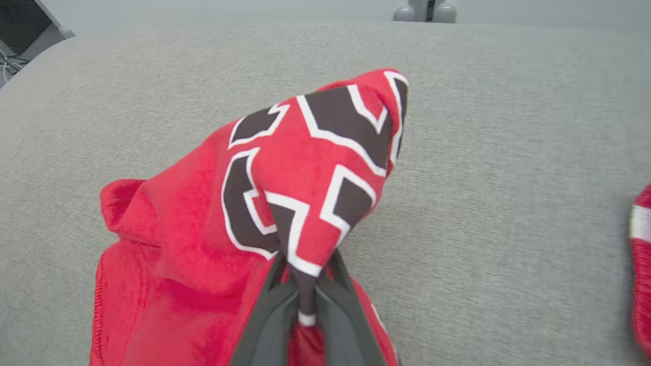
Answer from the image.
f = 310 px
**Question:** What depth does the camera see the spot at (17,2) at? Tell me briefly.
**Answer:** Close to 106.6 centimetres.

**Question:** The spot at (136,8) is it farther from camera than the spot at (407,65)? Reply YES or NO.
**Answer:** YES

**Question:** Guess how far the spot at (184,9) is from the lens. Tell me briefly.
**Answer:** Approximately 67.3 centimetres.

